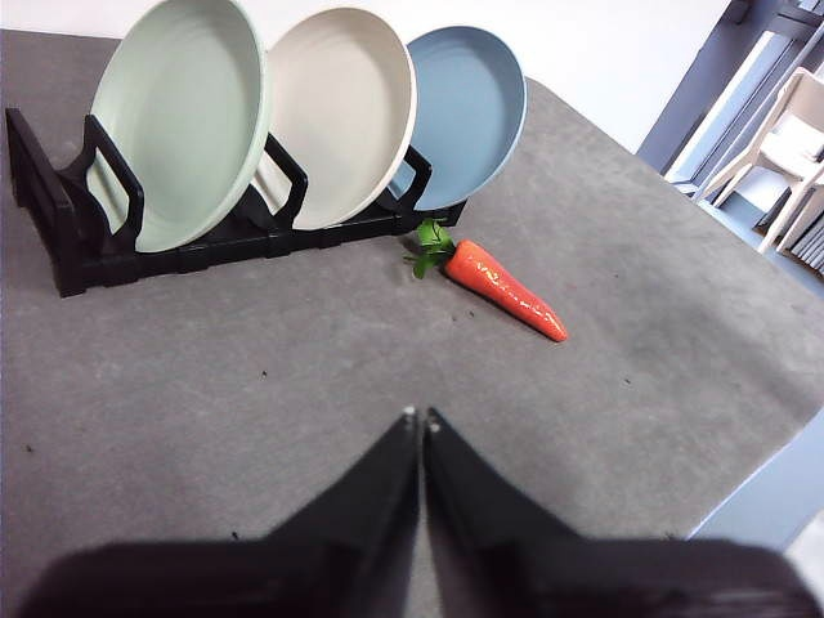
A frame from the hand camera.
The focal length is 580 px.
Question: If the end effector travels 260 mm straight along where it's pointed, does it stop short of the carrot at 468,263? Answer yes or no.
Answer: yes

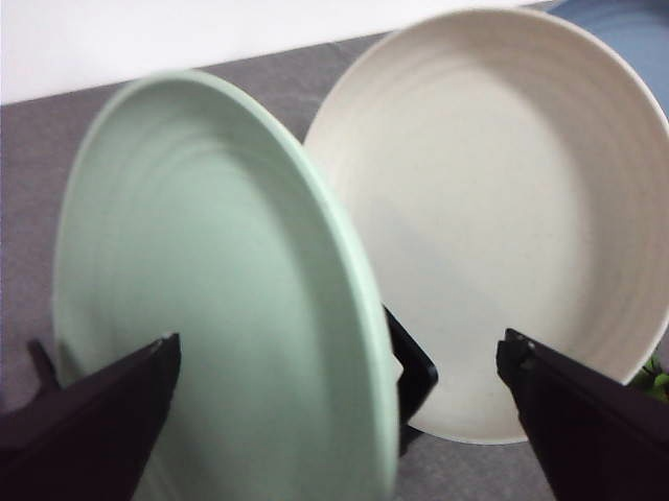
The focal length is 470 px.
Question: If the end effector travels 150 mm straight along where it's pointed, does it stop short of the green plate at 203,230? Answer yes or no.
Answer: no

